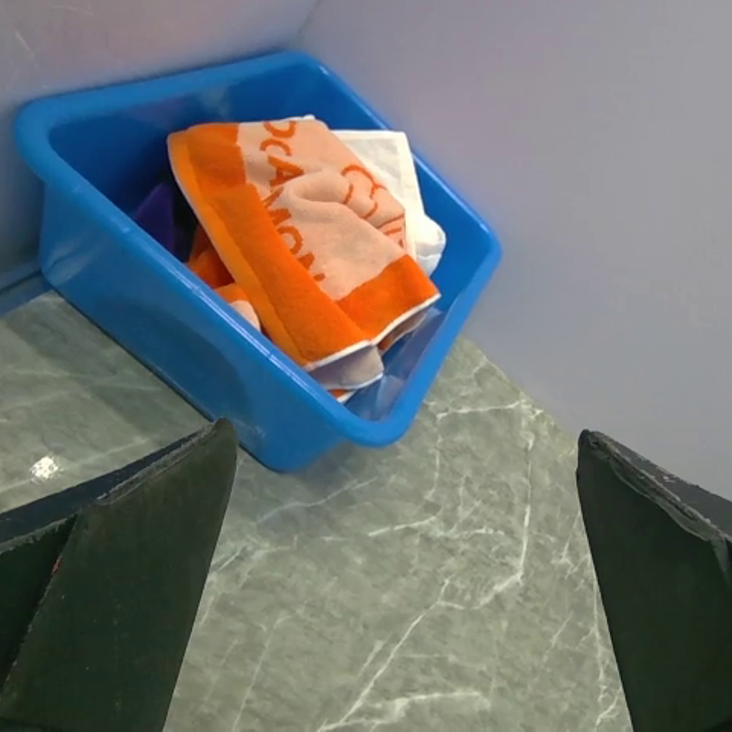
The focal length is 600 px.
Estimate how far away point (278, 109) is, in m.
0.623
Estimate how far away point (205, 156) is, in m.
0.466
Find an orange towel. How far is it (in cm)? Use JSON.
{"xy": [302, 250], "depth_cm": 46.8}
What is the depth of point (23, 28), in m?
0.320
